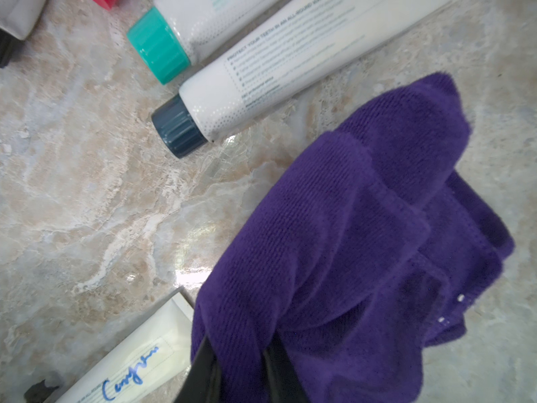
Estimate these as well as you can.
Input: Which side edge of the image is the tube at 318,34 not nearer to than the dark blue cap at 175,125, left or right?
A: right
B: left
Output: B
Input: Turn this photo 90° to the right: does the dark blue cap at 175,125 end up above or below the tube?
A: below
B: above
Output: B
